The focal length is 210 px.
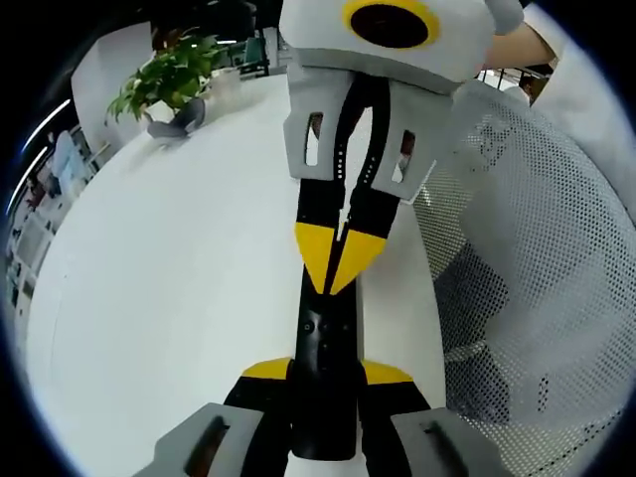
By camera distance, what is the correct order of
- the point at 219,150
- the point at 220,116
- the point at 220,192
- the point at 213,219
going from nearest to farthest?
the point at 213,219 < the point at 220,192 < the point at 219,150 < the point at 220,116

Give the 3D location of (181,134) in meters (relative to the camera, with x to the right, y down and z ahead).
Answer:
(-0.343, -0.283, 0.337)

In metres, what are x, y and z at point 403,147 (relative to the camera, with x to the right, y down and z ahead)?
(0.037, -0.053, 0.088)

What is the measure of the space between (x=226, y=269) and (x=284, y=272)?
0.054 metres

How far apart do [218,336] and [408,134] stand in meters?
0.177

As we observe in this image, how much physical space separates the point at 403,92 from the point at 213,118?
0.594 metres

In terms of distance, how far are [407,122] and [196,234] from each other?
8.42 inches

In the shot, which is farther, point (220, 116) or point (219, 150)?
point (220, 116)

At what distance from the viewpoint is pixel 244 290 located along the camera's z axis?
156mm

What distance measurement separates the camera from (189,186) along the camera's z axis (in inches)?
9.51

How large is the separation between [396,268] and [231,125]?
462 mm

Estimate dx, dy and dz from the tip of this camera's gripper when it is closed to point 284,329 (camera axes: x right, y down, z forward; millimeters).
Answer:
(-29, 1, 16)

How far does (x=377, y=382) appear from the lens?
0.079m

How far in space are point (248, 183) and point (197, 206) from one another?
0.234ft

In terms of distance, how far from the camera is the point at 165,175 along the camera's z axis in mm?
271

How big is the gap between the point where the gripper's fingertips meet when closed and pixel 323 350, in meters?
0.015

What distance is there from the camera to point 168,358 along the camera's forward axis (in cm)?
11.9

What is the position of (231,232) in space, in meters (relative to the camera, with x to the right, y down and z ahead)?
(-0.096, -0.024, 0.191)

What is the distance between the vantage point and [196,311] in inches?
5.68

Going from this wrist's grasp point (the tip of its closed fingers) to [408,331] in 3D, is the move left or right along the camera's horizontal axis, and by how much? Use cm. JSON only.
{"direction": "right", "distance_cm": 6.0}

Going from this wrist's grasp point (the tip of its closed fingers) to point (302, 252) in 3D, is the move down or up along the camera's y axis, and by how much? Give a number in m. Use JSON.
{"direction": "up", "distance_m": 0.052}

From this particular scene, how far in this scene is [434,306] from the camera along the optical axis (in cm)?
14.6

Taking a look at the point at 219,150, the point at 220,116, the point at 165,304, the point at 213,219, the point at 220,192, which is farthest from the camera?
the point at 220,116

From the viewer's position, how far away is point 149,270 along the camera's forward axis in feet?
0.540

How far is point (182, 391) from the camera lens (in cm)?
10.6

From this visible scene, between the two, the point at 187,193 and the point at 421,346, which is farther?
the point at 187,193

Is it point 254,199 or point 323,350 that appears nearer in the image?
point 323,350
